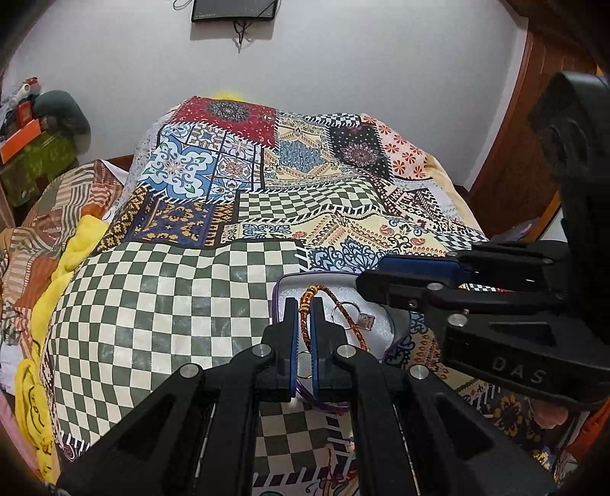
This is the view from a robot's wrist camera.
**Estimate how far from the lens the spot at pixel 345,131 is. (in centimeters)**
approx. 58.0 centimeters

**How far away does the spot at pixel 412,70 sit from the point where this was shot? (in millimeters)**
approx. 1019 millimeters

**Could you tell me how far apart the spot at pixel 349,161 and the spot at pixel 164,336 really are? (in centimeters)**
approx. 51.0 centimeters

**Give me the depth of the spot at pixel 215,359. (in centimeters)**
approx. 13.9 centimeters

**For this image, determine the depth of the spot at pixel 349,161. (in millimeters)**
approx. 522 millimeters

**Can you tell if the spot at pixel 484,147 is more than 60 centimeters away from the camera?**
yes

